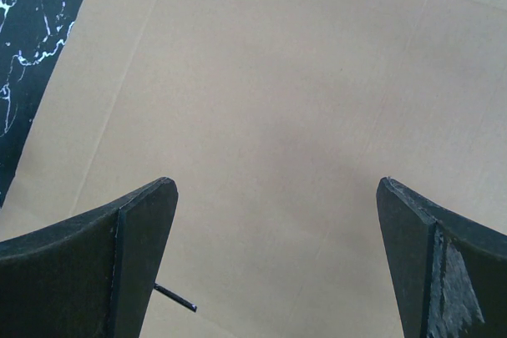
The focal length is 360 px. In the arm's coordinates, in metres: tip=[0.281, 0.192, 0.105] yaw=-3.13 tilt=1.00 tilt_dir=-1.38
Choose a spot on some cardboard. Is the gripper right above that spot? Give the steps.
Cardboard: at (276, 77)
Spot straight below the gripper: (314, 183)
Error right in the picture: about -0.025 m
Error up in the picture: about 0.071 m
Picture right, in the arm's axes = (cos(yaw), sin(yaw)) = (cos(-3.13), sin(-3.13)) = (-1.000, -0.012)
Picture up, in the arm's axes = (-sin(yaw), cos(yaw)) = (0.012, -1.000)
Move = error right * picture right + error up * picture up = -0.025 * (-1.000, -0.012) + 0.071 * (0.012, -1.000) = (0.026, -0.071) m
Goal = tip + move = (0.281, 0.192) + (0.026, -0.071) = (0.307, 0.121) m
Length of the move = sqrt(0.026^2 + (-0.071)^2) = 0.076 m
Lined up (within 0.02 m)? 0.076 >= 0.02, so no
